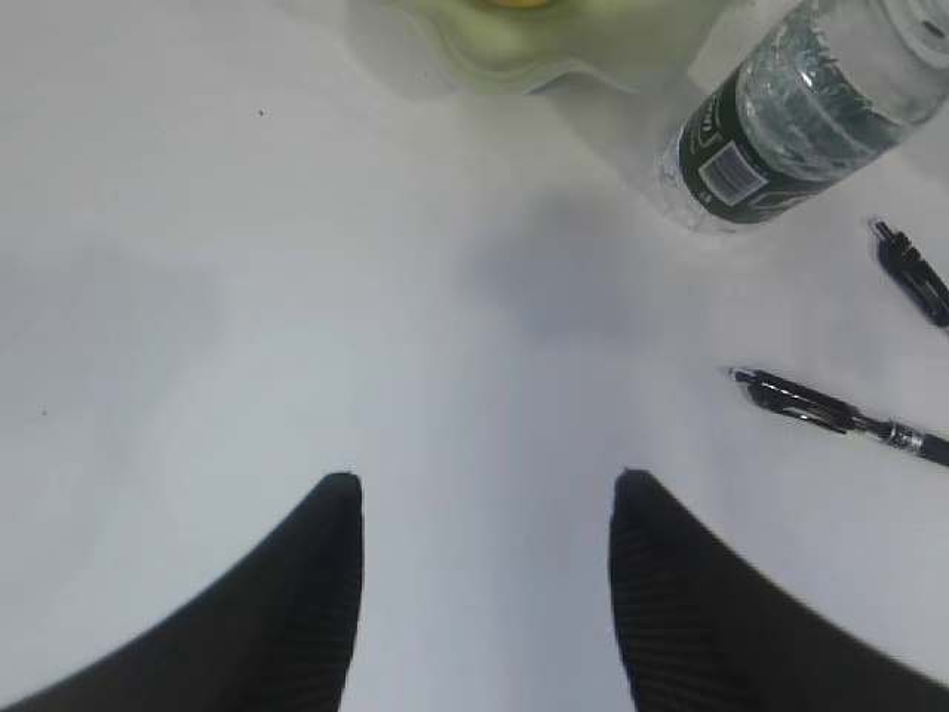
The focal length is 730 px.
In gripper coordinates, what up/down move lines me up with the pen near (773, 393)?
7.5 cm down.
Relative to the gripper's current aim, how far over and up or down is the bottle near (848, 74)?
11.2 cm right; 6.5 cm up.
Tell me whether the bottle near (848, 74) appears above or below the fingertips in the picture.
Above.
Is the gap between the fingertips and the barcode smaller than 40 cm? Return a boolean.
True
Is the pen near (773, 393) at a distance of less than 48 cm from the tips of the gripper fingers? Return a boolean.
True
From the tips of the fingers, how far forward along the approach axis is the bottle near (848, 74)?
14.0 cm.
